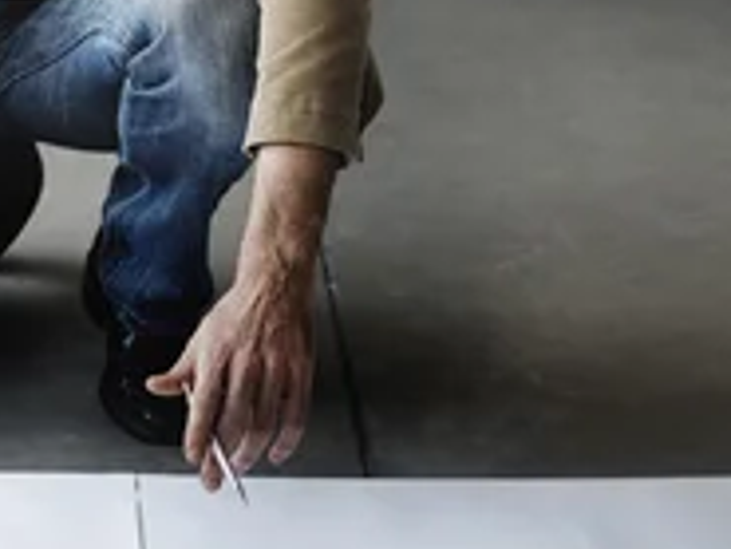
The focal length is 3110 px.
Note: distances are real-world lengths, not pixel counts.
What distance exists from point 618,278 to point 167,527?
720 millimetres

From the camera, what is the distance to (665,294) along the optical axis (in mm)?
2833

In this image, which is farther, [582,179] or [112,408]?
[582,179]

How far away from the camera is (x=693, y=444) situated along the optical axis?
2.52 meters

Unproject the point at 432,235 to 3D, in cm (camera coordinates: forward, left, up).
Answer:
(294, -6, 4)

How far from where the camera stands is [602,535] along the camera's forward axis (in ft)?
7.59

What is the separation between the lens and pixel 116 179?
8.23 ft

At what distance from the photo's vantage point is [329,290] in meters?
2.80

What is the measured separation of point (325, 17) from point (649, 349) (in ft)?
2.12

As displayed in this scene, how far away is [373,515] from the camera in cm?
233

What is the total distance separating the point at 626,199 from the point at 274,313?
1.08 meters

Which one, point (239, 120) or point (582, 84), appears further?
point (582, 84)

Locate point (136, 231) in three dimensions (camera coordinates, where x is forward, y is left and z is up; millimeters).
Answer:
(2477, 182, 35)

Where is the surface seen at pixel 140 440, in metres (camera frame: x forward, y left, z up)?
(2.45, 0.18, -0.13)

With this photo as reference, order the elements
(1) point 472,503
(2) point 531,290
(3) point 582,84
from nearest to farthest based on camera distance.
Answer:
1. (1) point 472,503
2. (2) point 531,290
3. (3) point 582,84

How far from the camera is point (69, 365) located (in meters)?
2.59

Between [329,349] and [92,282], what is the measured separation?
211 millimetres

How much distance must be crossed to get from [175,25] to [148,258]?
20cm

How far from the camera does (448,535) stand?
7.54ft

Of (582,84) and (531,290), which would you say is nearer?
(531,290)

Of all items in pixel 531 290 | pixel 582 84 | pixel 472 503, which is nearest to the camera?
pixel 472 503

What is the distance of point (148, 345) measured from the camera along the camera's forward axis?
8.13ft

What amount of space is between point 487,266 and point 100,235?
0.44 meters
